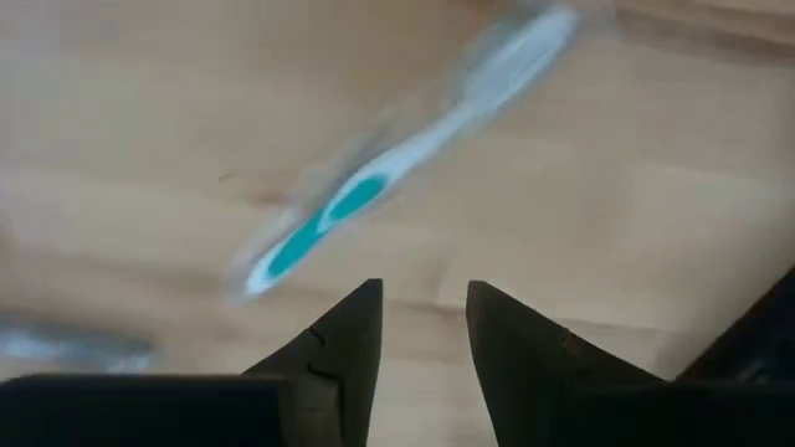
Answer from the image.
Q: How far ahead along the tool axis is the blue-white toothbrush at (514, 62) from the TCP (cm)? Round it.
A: 5 cm
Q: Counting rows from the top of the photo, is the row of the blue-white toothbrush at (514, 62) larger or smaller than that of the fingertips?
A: smaller
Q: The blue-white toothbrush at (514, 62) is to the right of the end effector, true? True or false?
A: true
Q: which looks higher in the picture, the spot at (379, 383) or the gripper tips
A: the gripper tips
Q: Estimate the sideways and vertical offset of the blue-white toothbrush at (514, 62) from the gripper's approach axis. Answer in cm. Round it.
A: right 3 cm, up 6 cm
